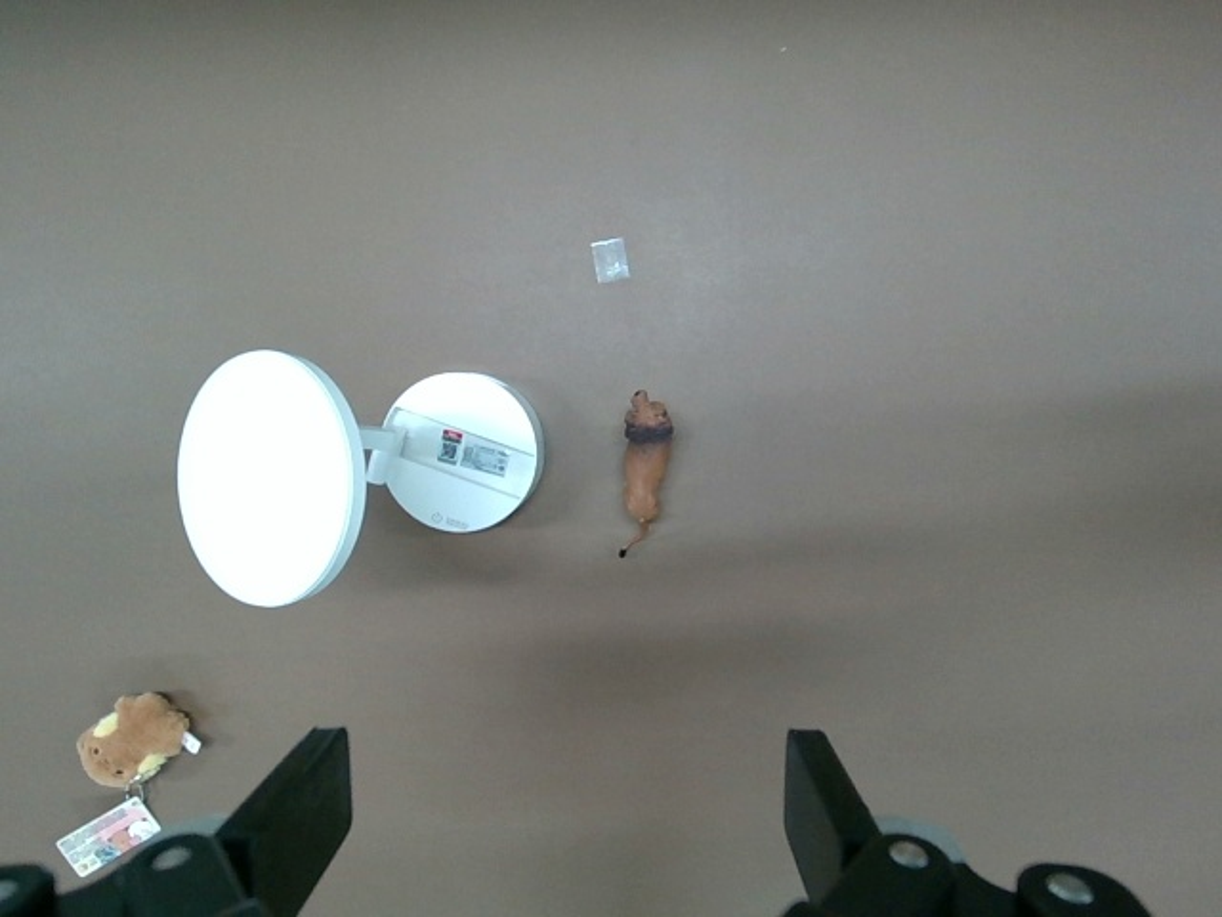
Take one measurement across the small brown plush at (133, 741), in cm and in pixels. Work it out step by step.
True size ≈ 5.9 cm
Edges: (109, 715), (160, 769)
Size in pixels = √((160 − 109)² + (769 − 715)²) = 74 px
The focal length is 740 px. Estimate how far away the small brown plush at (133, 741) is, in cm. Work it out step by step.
Depth = focal length × true size / size in pixels = 740 × 5.9 / 74 = 59.0 cm
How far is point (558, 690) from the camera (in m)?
0.587
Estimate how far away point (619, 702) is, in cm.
58.5
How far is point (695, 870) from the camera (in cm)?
59.6
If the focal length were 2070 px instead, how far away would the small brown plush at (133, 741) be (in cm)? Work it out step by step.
Depth = focal length × true size / size in pixels = 2070 × 5.9 / 74 = 165.0 cm
